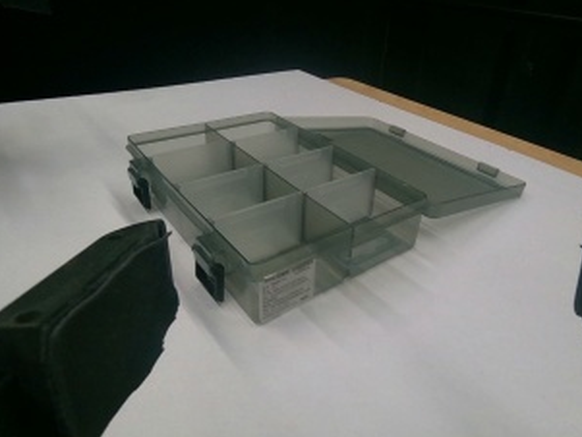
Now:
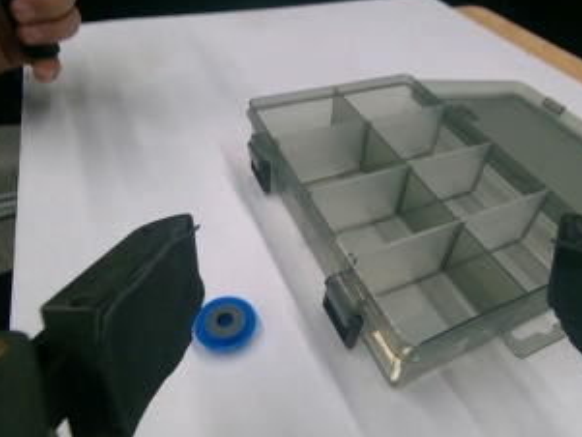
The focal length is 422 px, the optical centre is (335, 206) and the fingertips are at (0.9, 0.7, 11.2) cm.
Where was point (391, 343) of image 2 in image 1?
[244, 272]
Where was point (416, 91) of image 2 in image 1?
[277, 123]
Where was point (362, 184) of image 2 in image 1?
[225, 179]
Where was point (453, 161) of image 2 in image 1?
[303, 161]
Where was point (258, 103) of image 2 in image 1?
[136, 139]
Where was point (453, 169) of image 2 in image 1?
[306, 168]
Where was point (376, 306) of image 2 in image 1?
[231, 247]
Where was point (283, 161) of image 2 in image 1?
[157, 173]
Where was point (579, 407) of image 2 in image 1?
[414, 315]
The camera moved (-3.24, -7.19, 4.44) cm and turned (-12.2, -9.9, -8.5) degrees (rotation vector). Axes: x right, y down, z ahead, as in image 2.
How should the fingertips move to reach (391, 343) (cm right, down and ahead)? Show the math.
Match in image 1: (244, 272)
Lens distortion: small
Corrected for the turn = (244, 272) rotated by (12.2, 9.9, 8.5) degrees = (317, 173)
Shift in y = 173 - 343 = -170 px
Pixels from centre = 173 - 206 = -33 px
Depth = (focal length · move down - pixels from centre · move ahead) / shift = (422 · (-7.19) - (-33) · 4.44) / (-170) = (-3034.18 - (-146.52)) / (-170) = -2887.66 / (-170) = 17.0 cm
Right of the camera = (x - centre x) · depth / focal length = (391 - 335) · 17.0 / 422 = 2.3 cm
Down from the camera = (y - centre y) · depth / focal length = (343 - 206) · 17.0 / 422 = 5.5 cm
Offset = (right, down, depth) - fingertips = (2.3, 5.5, 17.0) - (0.9, 0.7, 11.2) = (1.4, 4.8, 5.8) cm
Between the fingers? no
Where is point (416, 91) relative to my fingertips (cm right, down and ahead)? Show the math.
Match in image 1: (277, 123)
Lens distortion: small
Corrected for the turn = (277, 123) rotated by (12.2, 9.9, 8.5) degrees = (370, 22)
Shift in y = 22 - 91 = -69 px
Pixels from centre = 22 - 206 = -184 px
Depth = (focal length · move down - pixels from centre · move ahead) / shift = (422 · (-7.19) - (-184) · 4.44) / (-69) = (-3034.18 - (-816.96)) / (-69) = -2217.22 / (-69) = 32.1 cm
Right of the camera = (x - centre x) · depth / focal length = (416 - 335) · 32.1 / 422 = 6.2 cm
Down from the camera = (y - centre y) · depth / focal length = (91 - 206) · 32.1 / 422 = -8.7 cm
Offset = (right, down, depth) - fingertips = (6.2, -8.7, 32.1) - (0.9, 0.7, 11.2) = (5.3, -9.4, 20.9) cm
Between the fingers? no
